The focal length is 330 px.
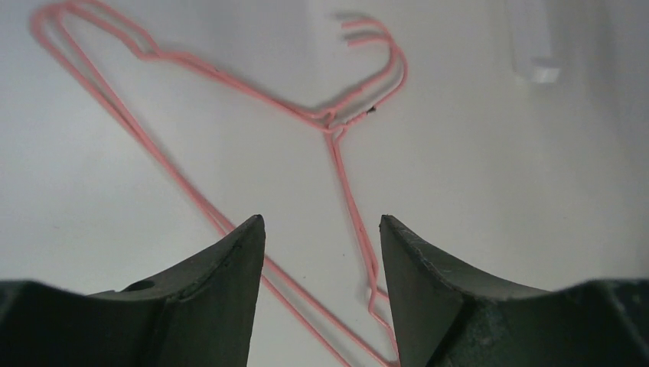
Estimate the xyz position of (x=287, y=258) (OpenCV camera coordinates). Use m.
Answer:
(-0.032, 0.061, 0.269)

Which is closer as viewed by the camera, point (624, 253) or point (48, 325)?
point (48, 325)

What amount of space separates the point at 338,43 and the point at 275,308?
0.771ft

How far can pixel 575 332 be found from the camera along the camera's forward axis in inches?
1.50

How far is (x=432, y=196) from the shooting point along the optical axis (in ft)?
0.997

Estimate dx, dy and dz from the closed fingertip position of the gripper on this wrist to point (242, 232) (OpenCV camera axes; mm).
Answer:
(-29, 0, -30)

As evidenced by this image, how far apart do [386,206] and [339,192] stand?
0.045 m

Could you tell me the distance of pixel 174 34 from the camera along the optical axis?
26.5 centimetres

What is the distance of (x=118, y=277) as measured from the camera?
0.240m

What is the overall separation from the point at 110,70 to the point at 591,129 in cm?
46.7

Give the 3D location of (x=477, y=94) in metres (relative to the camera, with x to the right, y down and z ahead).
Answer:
(0.151, -0.090, 0.325)

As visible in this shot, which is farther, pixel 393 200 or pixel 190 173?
pixel 393 200

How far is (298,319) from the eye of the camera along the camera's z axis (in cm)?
26.3

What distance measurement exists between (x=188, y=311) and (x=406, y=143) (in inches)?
10.44

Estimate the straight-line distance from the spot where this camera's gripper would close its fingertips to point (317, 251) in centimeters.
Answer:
13.2

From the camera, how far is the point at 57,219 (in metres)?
0.235

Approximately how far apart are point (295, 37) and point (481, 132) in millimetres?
198

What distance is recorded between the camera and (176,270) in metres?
0.087

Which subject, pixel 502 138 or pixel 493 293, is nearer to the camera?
pixel 493 293

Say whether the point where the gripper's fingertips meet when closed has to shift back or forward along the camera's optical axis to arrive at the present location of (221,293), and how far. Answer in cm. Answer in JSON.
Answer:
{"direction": "back", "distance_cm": 6.2}

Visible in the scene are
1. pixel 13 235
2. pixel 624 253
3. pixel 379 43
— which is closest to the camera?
pixel 13 235

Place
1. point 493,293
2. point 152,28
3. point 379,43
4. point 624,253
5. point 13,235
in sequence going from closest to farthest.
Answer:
point 493,293
point 13,235
point 152,28
point 379,43
point 624,253

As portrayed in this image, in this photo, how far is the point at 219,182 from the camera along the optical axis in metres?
0.263

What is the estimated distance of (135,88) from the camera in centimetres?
25.5

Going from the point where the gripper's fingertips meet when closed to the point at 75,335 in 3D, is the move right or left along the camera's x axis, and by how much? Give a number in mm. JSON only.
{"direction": "left", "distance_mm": 30}

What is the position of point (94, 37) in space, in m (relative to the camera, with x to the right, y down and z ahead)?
(-0.179, -0.114, 0.252)

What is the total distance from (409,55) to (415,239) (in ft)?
0.821
